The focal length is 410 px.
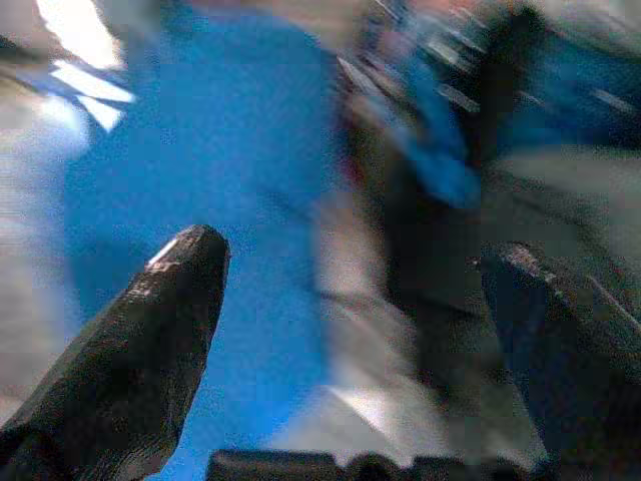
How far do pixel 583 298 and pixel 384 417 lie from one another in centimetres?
91.5

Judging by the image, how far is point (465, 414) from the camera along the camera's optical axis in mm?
910

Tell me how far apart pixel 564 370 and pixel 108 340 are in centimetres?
7.6

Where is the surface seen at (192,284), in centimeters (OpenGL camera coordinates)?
(-2.5, -1.0, -7.8)

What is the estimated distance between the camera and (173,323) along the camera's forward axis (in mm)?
70

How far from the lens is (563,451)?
0.233 ft

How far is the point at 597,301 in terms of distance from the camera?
71mm

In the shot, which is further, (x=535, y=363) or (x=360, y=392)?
(x=360, y=392)

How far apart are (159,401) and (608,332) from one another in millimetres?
75

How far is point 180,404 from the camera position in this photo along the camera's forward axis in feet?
0.250

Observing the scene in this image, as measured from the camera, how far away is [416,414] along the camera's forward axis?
0.905 metres

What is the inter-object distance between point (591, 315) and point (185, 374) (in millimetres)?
73

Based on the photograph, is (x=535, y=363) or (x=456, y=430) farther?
(x=456, y=430)

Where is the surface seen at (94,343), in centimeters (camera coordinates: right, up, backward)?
(-3.5, -1.7, -6.2)

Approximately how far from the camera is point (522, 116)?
0.881 m

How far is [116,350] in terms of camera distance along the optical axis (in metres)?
0.061

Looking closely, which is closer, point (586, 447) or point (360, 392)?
point (586, 447)

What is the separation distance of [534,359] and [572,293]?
0.60 inches

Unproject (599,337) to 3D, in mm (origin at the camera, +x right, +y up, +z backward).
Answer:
(45, -17, -65)

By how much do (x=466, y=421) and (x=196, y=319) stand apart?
97.1 cm

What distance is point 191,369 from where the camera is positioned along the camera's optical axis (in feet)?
0.262
